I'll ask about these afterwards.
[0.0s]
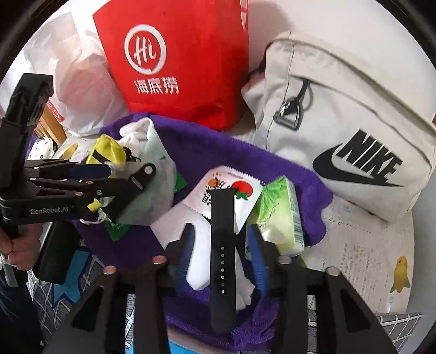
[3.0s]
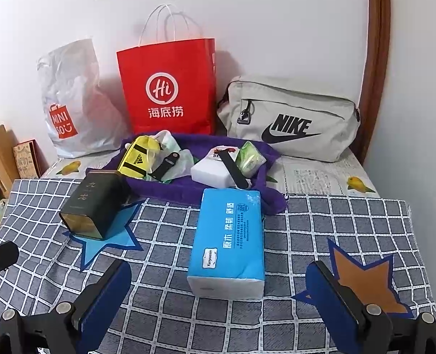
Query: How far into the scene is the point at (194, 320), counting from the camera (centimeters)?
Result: 22.5 centimetres.
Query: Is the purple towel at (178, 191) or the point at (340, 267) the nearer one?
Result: The point at (340, 267).
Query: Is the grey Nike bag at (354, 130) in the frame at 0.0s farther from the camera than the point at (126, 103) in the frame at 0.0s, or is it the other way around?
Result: The point at (126, 103) in the frame at 0.0s.
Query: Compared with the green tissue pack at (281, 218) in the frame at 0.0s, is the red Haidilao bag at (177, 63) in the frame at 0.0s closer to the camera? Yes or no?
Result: No.
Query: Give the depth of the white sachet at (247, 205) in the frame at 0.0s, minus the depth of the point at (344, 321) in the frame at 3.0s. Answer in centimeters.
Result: 9.9 centimetres.
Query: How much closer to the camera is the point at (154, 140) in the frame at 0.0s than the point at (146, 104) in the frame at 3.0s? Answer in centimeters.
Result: 32.0 centimetres.
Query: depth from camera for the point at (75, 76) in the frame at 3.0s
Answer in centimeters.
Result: 42.1 centimetres.
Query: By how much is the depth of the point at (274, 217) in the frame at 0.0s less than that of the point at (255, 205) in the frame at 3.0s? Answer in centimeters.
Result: 17.0 centimetres.
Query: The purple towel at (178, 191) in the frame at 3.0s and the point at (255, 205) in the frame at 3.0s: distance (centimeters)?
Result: 14.3 centimetres.
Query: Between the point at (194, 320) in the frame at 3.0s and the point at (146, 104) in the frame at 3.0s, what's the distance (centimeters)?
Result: 50.3 centimetres.
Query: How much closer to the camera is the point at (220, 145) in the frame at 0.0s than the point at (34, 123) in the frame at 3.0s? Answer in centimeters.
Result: 45.1 centimetres.
